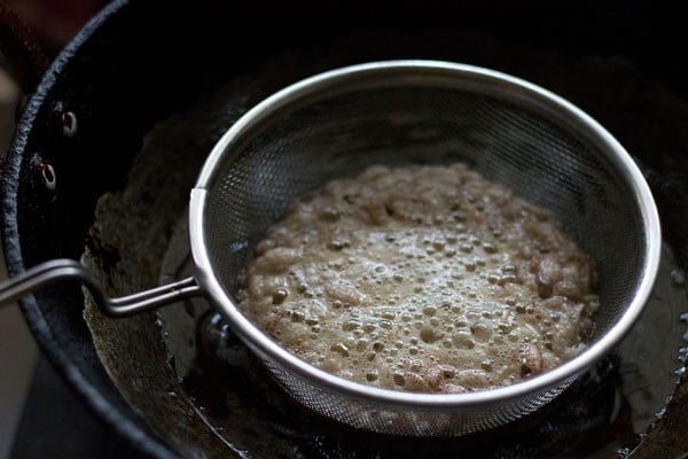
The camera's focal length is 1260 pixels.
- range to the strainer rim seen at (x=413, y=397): 374mm
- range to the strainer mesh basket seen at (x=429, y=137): 488mm
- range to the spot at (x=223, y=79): 486mm
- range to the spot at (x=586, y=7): 483mm
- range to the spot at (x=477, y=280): 435mm
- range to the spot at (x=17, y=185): 387mm
